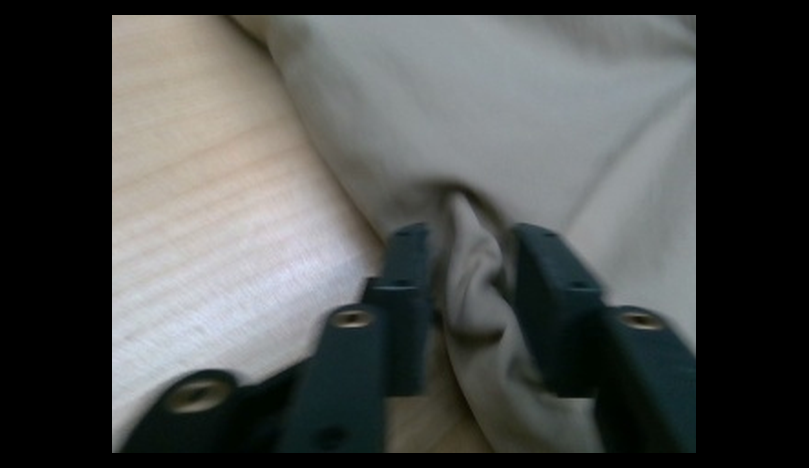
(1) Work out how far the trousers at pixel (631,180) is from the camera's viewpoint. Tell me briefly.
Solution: Maybe 132 mm.
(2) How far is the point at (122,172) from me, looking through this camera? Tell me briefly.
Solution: I'd say 128 mm.
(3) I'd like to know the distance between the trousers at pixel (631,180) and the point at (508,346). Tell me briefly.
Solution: Looks like 85 mm.
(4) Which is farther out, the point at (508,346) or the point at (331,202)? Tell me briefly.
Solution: The point at (331,202) is further.
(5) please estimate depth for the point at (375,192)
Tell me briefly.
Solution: Around 108 mm.
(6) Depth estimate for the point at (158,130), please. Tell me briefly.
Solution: I'd say 137 mm.
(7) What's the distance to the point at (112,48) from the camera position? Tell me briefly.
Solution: Its depth is about 152 mm.
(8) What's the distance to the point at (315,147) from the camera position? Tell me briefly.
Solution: The point at (315,147) sits about 144 mm away.
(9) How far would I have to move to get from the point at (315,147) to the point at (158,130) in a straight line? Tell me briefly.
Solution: It's about 51 mm.
